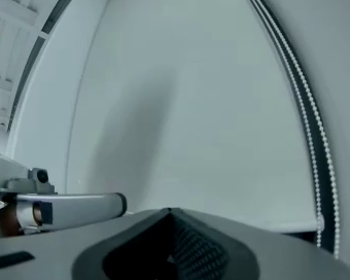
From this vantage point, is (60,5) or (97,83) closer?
(97,83)

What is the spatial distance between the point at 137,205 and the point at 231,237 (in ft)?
0.944

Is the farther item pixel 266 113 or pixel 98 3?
pixel 98 3

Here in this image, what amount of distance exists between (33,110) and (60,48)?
0.328 meters

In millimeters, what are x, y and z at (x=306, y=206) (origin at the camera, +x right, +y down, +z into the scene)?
(176, 91, 166)

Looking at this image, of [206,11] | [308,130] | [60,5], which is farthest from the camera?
[60,5]

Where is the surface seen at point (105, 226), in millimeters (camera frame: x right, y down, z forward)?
(-37, 47, 74)

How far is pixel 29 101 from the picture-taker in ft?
1.444

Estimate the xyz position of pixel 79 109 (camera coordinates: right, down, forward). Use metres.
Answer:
(-0.379, -0.118, 0.553)

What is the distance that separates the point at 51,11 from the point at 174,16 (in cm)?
161.3

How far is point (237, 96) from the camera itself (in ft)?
0.811

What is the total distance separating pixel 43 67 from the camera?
490mm

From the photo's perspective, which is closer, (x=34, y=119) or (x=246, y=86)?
(x=246, y=86)

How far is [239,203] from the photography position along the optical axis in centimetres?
21.5

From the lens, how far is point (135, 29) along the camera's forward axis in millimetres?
474

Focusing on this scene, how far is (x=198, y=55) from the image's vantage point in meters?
0.305

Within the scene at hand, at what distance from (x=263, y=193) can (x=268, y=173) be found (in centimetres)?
2.8

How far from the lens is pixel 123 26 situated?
1.756 feet

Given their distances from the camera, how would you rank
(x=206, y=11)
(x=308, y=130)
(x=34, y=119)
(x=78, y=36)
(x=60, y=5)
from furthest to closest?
1. (x=60, y=5)
2. (x=78, y=36)
3. (x=34, y=119)
4. (x=206, y=11)
5. (x=308, y=130)

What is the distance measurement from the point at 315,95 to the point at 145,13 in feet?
1.923

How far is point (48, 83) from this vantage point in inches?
19.98

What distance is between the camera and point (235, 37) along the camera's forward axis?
0.267 m

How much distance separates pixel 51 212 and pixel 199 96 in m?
0.277
